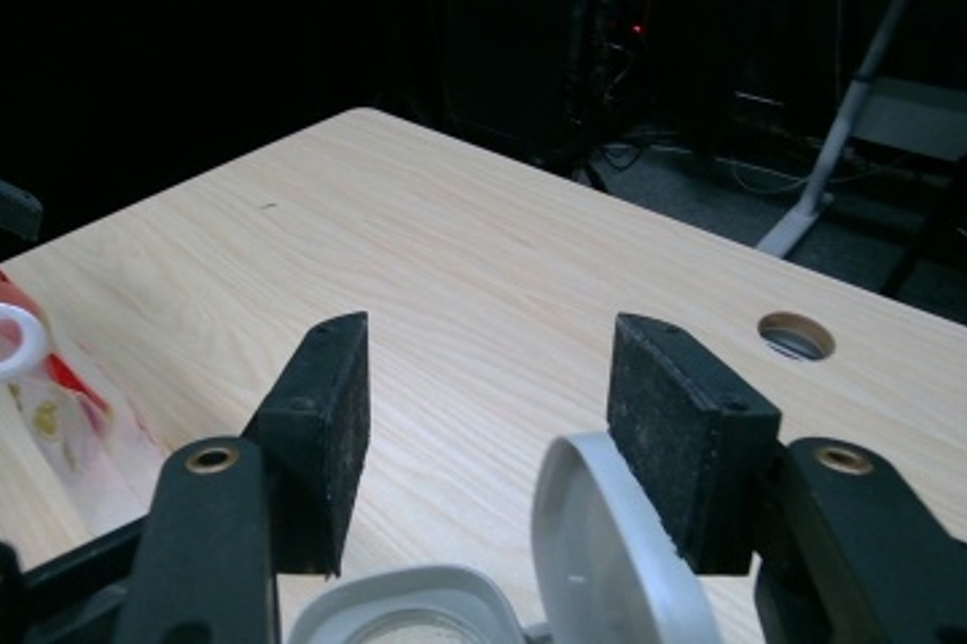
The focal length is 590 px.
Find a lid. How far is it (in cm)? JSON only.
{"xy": [441, 605], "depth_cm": 20.0}
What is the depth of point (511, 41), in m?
1.497
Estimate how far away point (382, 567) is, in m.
0.299
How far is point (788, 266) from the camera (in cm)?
46.4
